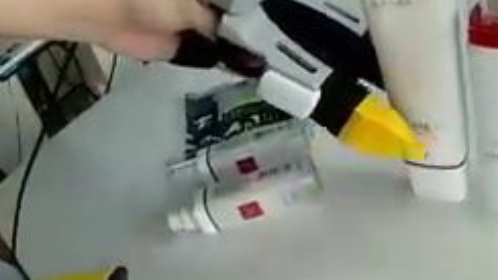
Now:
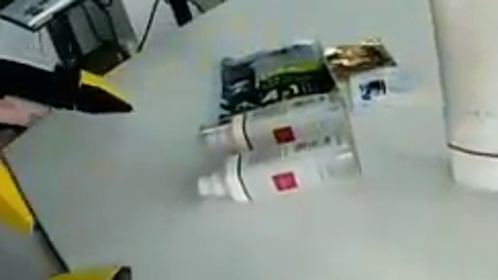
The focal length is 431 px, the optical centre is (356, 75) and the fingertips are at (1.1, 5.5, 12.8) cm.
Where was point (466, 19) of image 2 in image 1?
[404, 37]
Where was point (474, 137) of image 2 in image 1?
[428, 151]
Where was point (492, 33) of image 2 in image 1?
[432, 49]
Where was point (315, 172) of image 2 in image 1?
[279, 199]
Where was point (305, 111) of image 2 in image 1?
[266, 140]
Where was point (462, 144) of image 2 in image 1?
[417, 159]
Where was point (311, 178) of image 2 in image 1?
[275, 205]
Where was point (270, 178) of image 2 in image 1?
[236, 208]
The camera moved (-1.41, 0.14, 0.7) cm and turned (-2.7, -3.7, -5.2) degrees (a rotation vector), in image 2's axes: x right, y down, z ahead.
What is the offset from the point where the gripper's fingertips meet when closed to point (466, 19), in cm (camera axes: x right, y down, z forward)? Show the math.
In image 1: (404, 37)
Lens distortion: too large to triangulate
Estimated depth ≈ 20.9 cm
Right of the camera ≈ 5.5 cm
Down from the camera ≈ -2.8 cm
From the fingertips = (right, down, depth) − fingertips = (5.5, -2.8, 20.9) − (1.1, 5.5, 12.8) = (4.4, -8.3, 8.1) cm
Between the fingers? no
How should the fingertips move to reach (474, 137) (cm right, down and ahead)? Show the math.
In image 1: (428, 151)
Lens distortion: too large to triangulate
Estimated depth ≈ 24.3 cm
Right of the camera ≈ 6.9 cm
Down from the camera ≈ 3.6 cm
From the fingertips = (right, down, depth) − fingertips = (6.9, 3.6, 24.3) − (1.1, 5.5, 12.8) = (5.8, -1.9, 11.5) cm
Between the fingers? no
